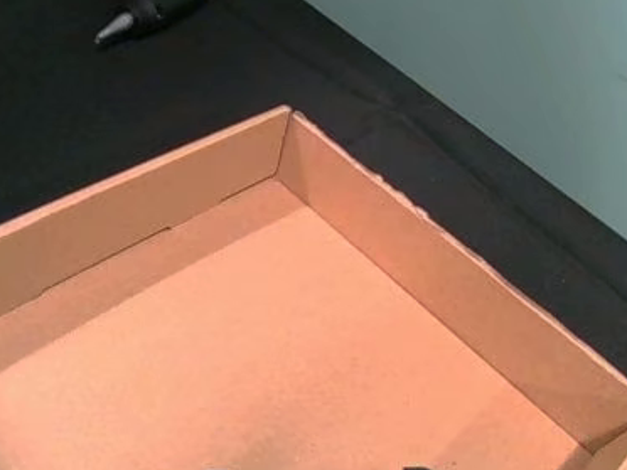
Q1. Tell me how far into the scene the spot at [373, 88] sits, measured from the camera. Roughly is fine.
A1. Around 16 inches.

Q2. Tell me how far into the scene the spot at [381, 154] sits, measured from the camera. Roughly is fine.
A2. Around 14 inches.

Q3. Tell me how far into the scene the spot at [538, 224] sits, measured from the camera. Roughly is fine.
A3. Around 14 inches.

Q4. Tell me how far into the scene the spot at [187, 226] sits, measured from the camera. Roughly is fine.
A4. Around 12 inches.

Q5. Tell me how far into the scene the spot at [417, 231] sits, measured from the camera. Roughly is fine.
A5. Around 11 inches.

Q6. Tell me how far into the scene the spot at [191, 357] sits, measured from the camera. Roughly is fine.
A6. Around 10 inches.

